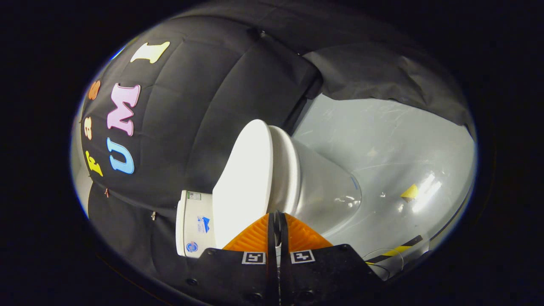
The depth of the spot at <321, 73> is 0.818 metres.
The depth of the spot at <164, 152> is 0.690 metres.
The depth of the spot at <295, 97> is 0.875 metres.
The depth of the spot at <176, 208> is 1.009 metres.
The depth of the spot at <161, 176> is 0.765 metres.
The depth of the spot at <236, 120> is 0.805 metres.
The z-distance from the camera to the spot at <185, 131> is 0.688 metres.
